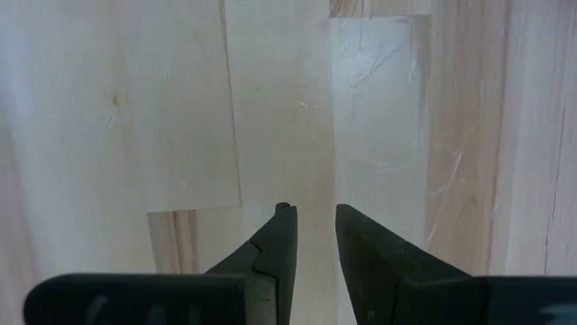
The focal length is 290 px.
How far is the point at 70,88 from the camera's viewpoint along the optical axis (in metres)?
0.12

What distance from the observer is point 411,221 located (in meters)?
0.14

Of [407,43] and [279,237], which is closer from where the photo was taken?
[279,237]

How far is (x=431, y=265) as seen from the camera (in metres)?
0.06

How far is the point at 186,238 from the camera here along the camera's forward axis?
13.7cm

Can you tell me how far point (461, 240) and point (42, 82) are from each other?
20.3cm

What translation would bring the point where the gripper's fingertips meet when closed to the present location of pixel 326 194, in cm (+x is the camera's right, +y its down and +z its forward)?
(0.7, -0.5, 2.7)

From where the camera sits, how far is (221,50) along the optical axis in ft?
0.40

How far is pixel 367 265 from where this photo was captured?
2.95 inches

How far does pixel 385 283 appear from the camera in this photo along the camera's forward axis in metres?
0.07

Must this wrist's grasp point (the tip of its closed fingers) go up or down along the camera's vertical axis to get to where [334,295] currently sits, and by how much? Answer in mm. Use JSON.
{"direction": "down", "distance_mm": 47}

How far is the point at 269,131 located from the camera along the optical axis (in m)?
0.13

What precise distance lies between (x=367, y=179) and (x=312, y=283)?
5.8cm

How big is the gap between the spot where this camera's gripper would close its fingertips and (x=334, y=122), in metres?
0.04

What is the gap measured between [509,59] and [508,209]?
0.07 metres

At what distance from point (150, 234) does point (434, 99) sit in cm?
14.3

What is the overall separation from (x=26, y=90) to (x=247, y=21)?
3.80 inches

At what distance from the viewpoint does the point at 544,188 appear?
14.2 cm

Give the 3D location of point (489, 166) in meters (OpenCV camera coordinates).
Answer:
(0.095, 0.001, 0.138)

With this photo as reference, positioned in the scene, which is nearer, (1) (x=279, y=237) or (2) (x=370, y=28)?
(1) (x=279, y=237)

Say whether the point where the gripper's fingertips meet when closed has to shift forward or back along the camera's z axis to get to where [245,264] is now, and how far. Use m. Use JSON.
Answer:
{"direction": "back", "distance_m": 0.047}

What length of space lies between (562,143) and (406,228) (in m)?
0.08

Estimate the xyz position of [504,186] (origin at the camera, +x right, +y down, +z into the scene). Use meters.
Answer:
(0.104, 0.011, 0.141)

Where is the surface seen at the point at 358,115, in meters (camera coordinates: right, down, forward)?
(0.030, -0.022, 0.130)
